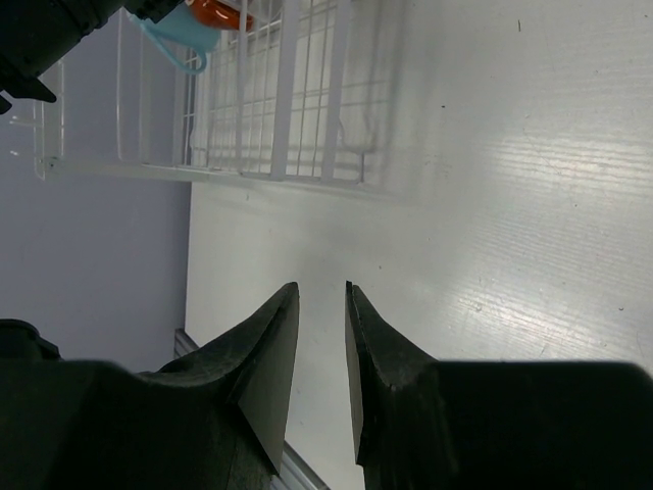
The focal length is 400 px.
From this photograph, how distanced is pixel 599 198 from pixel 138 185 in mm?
724

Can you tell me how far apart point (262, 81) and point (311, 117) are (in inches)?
5.11

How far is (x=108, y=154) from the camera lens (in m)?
0.693

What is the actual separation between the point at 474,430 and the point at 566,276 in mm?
276

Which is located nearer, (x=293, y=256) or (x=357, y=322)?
(x=357, y=322)

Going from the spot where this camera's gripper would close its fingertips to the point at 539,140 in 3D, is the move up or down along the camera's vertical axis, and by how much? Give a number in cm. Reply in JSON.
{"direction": "up", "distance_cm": 8.9}

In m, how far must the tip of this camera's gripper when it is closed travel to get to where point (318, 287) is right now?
0.325

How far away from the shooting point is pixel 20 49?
9.68 inches

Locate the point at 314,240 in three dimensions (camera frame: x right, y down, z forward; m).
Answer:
(-0.024, -0.003, 0.474)

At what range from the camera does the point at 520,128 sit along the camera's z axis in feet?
0.935

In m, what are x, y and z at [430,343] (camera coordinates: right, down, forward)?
(0.084, 0.089, 0.352)

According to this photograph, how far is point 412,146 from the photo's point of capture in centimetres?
36.0

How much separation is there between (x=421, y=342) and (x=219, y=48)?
1.805 feet

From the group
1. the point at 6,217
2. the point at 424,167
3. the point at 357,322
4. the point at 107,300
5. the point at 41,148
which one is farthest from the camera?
the point at 107,300

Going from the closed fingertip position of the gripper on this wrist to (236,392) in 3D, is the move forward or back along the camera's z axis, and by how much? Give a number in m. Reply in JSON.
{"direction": "back", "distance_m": 0.083}

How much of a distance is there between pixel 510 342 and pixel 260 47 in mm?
486

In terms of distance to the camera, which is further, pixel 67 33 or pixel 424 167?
pixel 424 167

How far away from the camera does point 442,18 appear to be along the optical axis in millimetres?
330

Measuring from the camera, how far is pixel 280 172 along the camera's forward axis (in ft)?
1.122

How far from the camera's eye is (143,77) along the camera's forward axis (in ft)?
2.109

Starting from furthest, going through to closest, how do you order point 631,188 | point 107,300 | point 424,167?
point 107,300, point 424,167, point 631,188

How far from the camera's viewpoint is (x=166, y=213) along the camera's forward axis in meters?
0.780

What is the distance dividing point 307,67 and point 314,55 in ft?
0.055

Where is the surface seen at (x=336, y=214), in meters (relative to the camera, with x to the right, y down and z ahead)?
(0.002, -0.031, 0.443)

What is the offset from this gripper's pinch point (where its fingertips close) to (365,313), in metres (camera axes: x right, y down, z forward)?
(0.014, 0.001, -0.039)

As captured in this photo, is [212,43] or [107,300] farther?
[107,300]

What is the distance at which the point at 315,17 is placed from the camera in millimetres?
457
